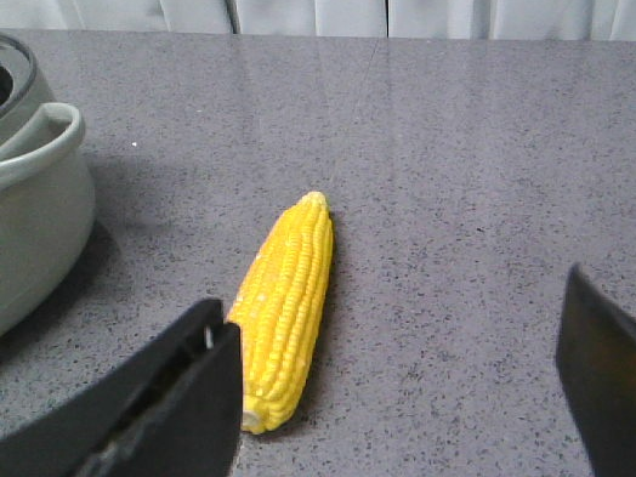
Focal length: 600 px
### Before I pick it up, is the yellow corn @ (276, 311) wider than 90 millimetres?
no

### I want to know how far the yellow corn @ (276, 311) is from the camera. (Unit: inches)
approximately 12.6 inches

